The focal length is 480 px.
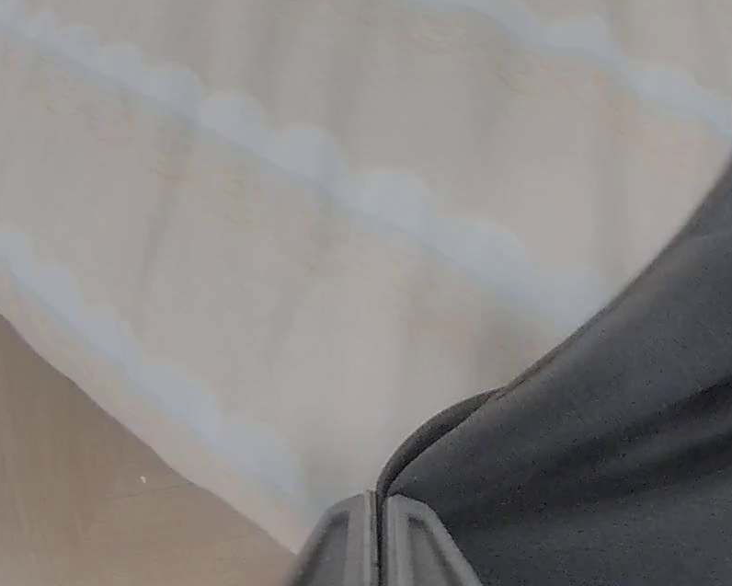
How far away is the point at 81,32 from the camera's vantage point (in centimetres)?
15.0

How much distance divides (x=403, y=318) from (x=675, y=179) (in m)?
0.08

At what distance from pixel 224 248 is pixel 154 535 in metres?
0.54

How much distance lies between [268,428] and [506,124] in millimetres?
103

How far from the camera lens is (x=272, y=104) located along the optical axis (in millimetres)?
132

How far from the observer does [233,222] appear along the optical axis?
0.13 meters

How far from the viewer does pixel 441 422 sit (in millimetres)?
112

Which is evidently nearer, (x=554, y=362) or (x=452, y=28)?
(x=554, y=362)

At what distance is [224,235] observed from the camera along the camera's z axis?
0.416 feet

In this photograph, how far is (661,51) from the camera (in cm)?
12.2

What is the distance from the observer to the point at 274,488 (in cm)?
12.0

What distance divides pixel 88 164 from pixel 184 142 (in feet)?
0.12

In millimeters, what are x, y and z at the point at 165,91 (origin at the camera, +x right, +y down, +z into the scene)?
(-65, -64, 139)

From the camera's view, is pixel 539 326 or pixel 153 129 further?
pixel 153 129

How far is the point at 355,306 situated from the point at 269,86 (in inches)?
2.83

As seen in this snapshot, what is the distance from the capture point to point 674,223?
0.368 ft

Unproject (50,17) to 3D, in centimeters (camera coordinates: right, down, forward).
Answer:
(-13.1, -11.0, 15.5)

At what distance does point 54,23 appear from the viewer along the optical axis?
0.15m

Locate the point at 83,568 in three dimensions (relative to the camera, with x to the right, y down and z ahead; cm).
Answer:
(-36.0, 35.6, 51.2)

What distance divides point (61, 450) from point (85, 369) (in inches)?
21.76
